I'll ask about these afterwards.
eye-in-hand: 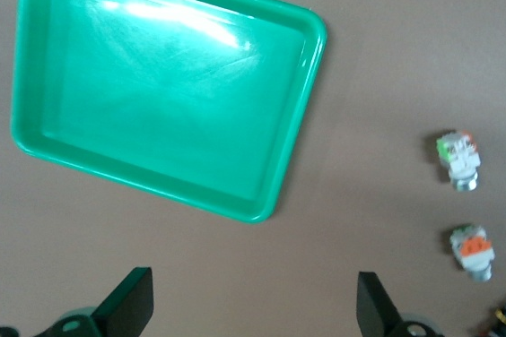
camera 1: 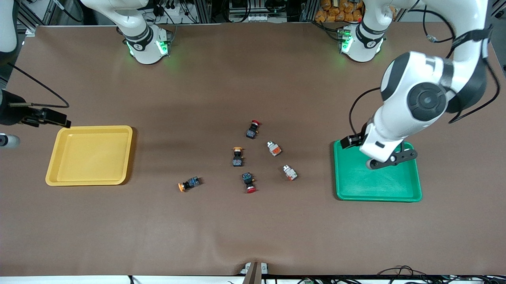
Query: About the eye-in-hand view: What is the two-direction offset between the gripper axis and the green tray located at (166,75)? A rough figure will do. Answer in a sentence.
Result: Go 12cm to the left and 14cm up.
